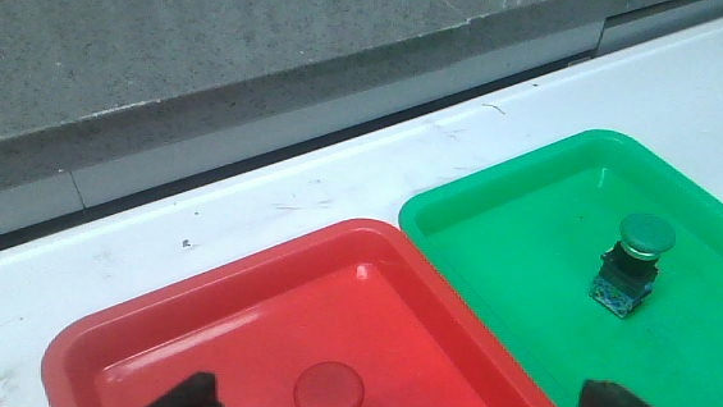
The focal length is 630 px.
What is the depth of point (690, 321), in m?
0.48
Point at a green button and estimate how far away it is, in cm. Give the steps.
Pixel: (646, 236)
Edge pixels: (621, 236), (675, 236)
Size in pixels = 675 - 621 = 54 px
True size: about 3.7 cm
Depth = focal length * true size / size in pixels = 630 * 3.7 / 54 = 43.2 cm
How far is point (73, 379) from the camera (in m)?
0.39
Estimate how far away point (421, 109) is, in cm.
65.1
